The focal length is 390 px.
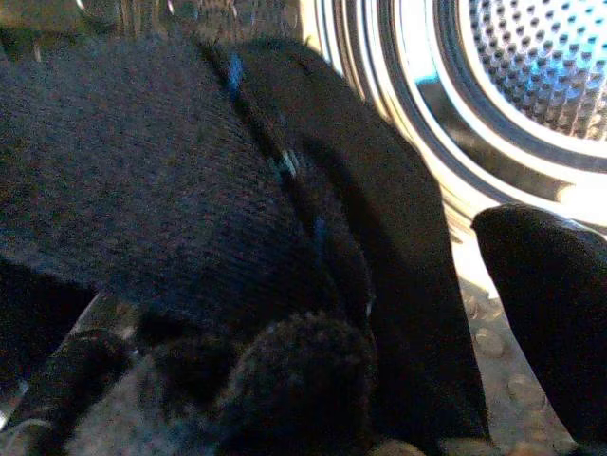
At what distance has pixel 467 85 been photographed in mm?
405

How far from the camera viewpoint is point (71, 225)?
55 mm

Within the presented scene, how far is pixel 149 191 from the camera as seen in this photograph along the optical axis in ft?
0.179

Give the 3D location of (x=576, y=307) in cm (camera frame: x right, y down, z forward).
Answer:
(5.0, 1.5, 6.8)

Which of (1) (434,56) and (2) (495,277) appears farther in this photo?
(1) (434,56)

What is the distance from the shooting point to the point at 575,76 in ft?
1.195

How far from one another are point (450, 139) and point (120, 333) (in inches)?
16.73

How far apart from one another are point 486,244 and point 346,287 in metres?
0.051

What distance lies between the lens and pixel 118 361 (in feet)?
0.182

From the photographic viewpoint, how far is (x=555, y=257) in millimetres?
73

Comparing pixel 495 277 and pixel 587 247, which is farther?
pixel 495 277

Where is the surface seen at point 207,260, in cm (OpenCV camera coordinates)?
(-1.3, 0.5, 5.3)

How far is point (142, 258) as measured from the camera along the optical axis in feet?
0.171

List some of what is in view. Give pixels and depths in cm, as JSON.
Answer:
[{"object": "shiny perforated drum", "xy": [531, 67], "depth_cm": 37.9}, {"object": "dark knitted garment", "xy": [180, 209], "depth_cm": 5.3}]

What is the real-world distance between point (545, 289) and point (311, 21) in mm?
403

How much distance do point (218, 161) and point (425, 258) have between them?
0.063 m

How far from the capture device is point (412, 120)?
1.412 feet

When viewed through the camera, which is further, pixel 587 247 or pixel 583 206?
pixel 583 206
